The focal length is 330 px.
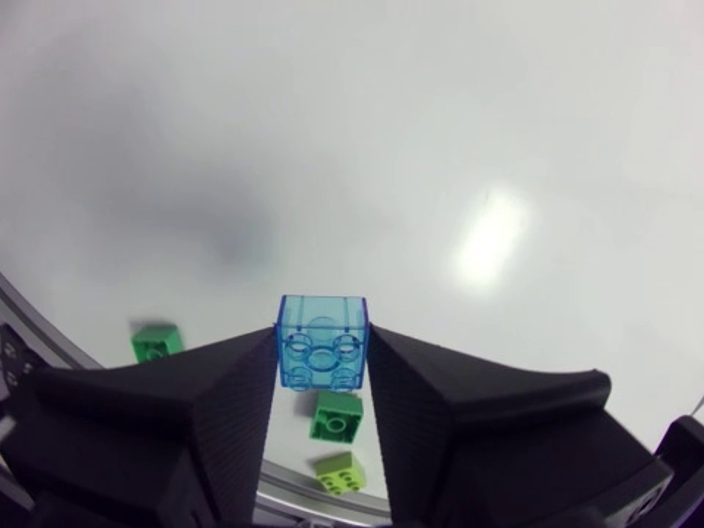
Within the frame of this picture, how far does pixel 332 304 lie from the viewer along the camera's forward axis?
0.117 m

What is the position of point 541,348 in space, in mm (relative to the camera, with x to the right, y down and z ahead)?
(154, 69, 232)

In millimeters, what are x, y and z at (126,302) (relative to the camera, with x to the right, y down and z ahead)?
(-165, 31, 206)

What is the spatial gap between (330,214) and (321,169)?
0.028 metres

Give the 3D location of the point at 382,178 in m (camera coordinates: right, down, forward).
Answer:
(0.018, -0.051, 0.195)

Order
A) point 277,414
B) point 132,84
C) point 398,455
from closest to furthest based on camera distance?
point 398,455, point 132,84, point 277,414

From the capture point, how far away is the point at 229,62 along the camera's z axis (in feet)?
0.564

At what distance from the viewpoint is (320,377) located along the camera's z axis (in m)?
0.113

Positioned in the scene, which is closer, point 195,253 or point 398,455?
point 398,455

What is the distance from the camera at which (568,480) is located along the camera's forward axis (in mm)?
32

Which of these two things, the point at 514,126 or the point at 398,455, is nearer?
the point at 398,455

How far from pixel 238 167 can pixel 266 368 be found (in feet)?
0.450

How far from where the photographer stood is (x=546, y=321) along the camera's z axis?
226mm

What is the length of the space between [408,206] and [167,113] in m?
0.167

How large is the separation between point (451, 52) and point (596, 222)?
0.167 m

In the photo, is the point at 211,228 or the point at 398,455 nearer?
the point at 398,455

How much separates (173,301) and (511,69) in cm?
28.3

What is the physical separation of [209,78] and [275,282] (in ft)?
0.458

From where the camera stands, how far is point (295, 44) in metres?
0.172

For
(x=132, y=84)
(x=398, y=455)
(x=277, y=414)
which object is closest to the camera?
(x=398, y=455)

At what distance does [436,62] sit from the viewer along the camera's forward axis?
179 millimetres

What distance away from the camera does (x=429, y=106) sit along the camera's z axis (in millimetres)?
186

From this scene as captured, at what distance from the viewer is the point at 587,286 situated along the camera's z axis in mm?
222
